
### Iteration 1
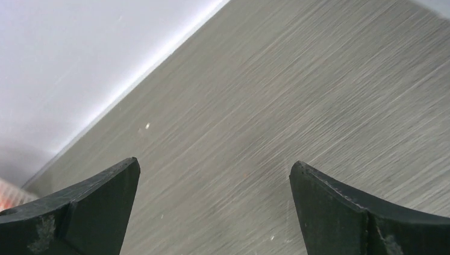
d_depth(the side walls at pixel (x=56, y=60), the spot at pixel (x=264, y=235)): 15cm

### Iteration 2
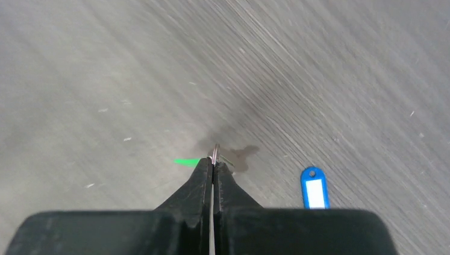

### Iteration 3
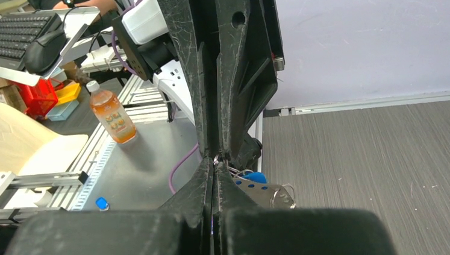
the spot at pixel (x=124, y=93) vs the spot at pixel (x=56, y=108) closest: the spot at pixel (x=124, y=93)

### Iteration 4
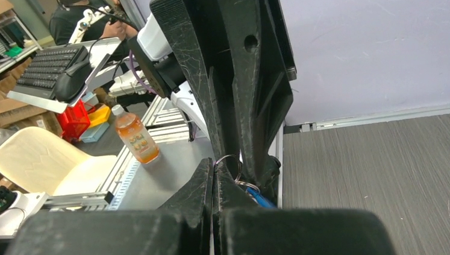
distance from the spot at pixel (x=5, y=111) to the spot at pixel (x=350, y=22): 293cm
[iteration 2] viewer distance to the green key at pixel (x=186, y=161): 24cm
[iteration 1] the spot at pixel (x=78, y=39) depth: 44cm
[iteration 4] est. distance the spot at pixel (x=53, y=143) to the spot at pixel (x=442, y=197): 187cm
